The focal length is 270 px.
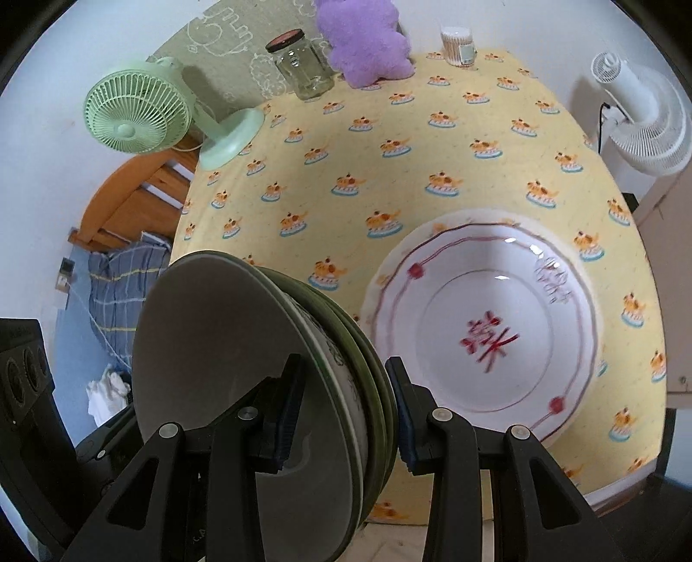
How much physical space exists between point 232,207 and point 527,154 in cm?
42.5

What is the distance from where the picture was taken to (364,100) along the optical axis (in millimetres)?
346

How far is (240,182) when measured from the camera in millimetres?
393

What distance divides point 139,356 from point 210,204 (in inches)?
15.20

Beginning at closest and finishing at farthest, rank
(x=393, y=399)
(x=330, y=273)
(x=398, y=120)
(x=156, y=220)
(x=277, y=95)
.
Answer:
(x=393, y=399), (x=330, y=273), (x=398, y=120), (x=277, y=95), (x=156, y=220)

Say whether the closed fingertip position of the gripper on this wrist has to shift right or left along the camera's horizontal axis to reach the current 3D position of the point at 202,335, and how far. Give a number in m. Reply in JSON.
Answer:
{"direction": "left", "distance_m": 0.074}

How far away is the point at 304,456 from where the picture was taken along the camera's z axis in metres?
0.122

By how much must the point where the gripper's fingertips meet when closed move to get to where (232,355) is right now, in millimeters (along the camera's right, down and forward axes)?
(-61, -5, 2)

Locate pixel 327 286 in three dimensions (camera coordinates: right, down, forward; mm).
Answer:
(-17, -10, 281)

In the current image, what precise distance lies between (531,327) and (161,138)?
55.5 centimetres

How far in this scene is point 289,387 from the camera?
9.0cm

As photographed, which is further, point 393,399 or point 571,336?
point 571,336

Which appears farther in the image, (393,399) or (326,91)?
(326,91)

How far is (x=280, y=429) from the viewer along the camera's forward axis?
0.235 ft

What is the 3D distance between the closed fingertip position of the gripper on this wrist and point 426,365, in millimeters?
96

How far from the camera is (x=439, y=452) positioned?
64 millimetres

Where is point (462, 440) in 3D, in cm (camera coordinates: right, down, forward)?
(3.4, 4.1, 6.3)

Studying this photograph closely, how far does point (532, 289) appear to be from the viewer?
178mm

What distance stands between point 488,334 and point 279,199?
12.02 inches

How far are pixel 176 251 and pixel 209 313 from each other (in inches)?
15.48

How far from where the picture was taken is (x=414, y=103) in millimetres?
309

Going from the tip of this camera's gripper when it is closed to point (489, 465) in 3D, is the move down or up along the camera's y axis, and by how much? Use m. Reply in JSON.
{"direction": "down", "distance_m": 0.017}

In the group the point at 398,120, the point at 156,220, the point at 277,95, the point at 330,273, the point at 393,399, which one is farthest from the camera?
the point at 156,220

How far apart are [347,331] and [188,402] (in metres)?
0.102

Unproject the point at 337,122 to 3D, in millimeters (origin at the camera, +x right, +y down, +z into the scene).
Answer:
(-10, -269, 350)

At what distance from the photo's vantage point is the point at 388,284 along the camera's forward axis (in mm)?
204

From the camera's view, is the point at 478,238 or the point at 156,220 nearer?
the point at 478,238
